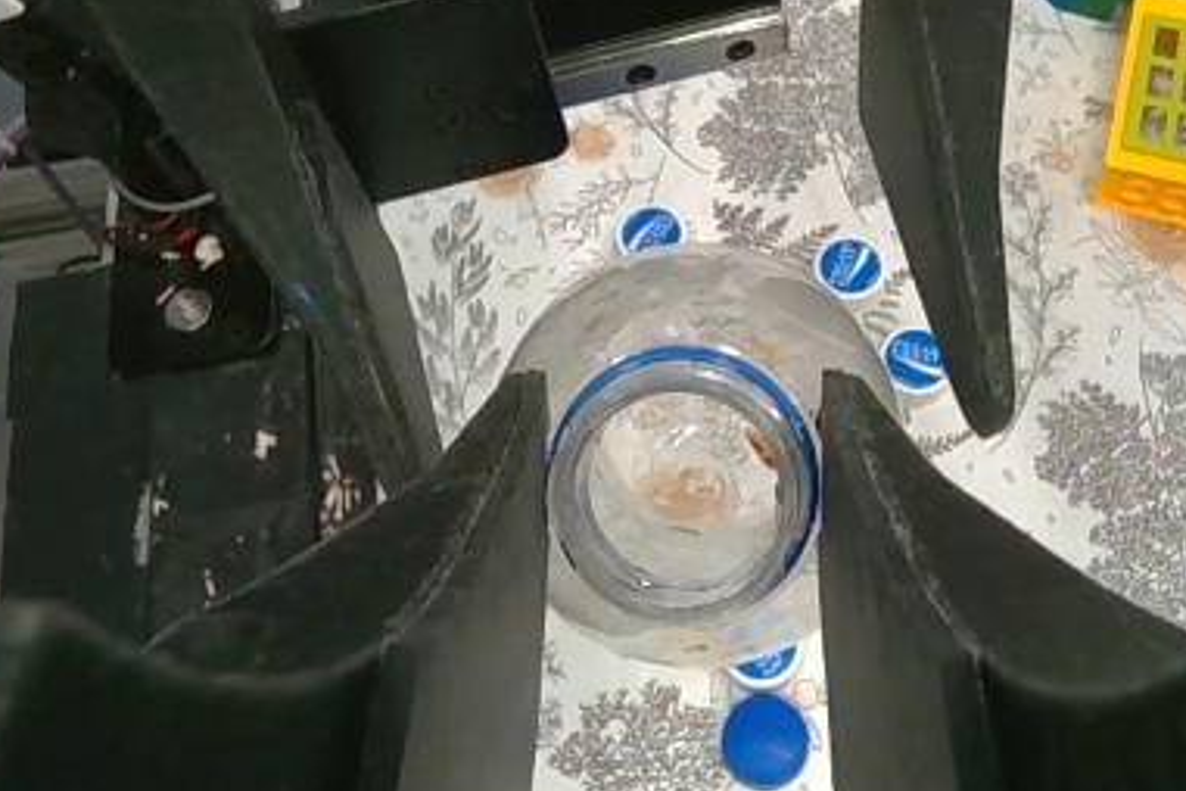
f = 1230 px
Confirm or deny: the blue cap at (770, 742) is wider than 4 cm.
nope
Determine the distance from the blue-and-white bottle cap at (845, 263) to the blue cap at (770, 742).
18.3 cm
